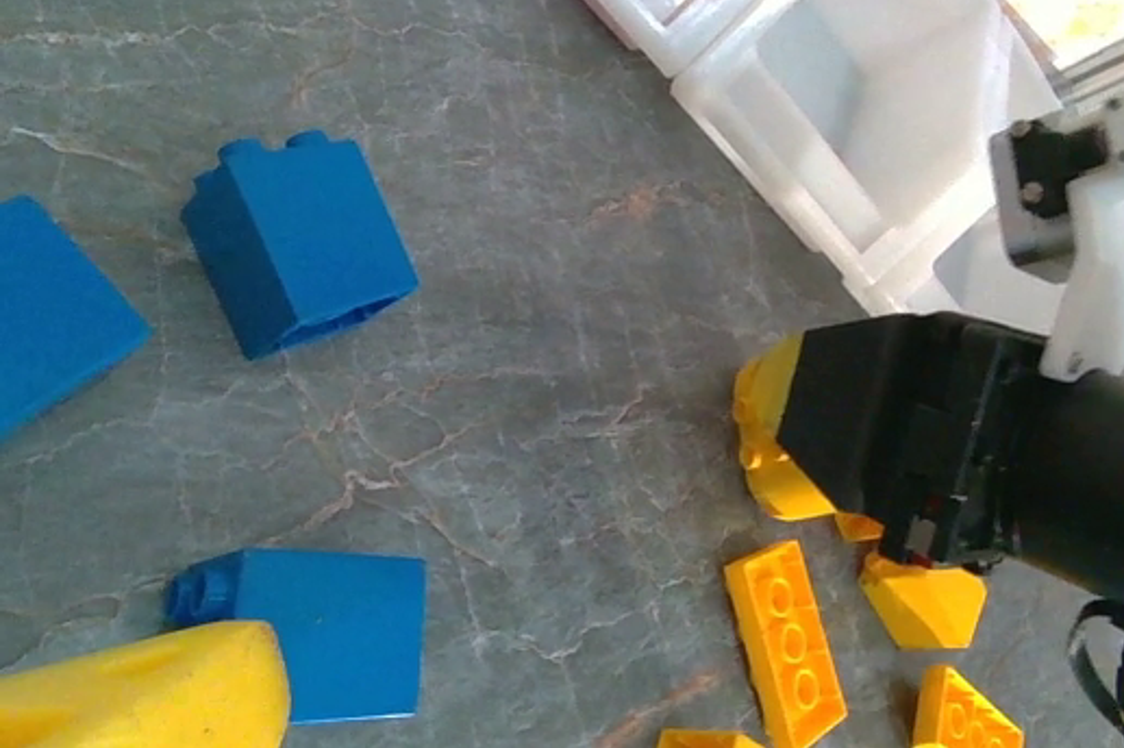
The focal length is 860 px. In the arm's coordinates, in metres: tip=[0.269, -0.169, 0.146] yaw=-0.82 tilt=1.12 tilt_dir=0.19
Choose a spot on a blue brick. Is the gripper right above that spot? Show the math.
Blue brick: at (307, 633)
Where the gripper would land: (292, 689)
Error right in the picture ≈ 0.001 m
Error up in the picture ≈ 0.010 m
Picture right, in the arm's axes = (cos(yaw), sin(yaw)) = (cos(-0.82), sin(-0.82)) = (0.682, -0.731)
Picture up, in the arm's axes = (-sin(yaw), cos(yaw)) = (0.731, 0.682)
Move = error right × picture right + error up × picture up = 0.001 × (0.682, -0.731) + 0.010 × (0.731, 0.682) = (0.008, 0.006) m
Goal = tip + move = (0.269, -0.169) + (0.008, 0.006) = (0.277, -0.163) m
Distance to move = √(0.008² + 0.006²) = 0.010 m
Lined up (within 0.02 m)? 0.010 < 0.02, so yes
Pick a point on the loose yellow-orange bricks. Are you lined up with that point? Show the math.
Loose yellow-orange bricks: at (783, 644)
Where the gripper would land: (292, 689)
Error right in the picture ≈ 0.169 m
Error up in the picture ≈ 0.019 m
Picture right, in the arm's axes = (cos(yaw), sin(yaw)) = (cos(-0.82), sin(-0.82)) = (0.682, -0.731)
Picture up, in the arm's axes = (-sin(yaw), cos(yaw)) = (0.731, 0.682)
Move = error right × picture right + error up × picture up = 0.169 × (0.682, -0.731) + 0.019 × (0.731, 0.682) = (0.129, -0.111) m
Goal = tip + move = (0.269, -0.169) + (0.129, -0.111) = (0.398, -0.280) m
Distance to move = √(0.129² + (-0.111)²) = 0.170 m
Lined up (within 0.02 m)? 0.170 ≥ 0.02, so no
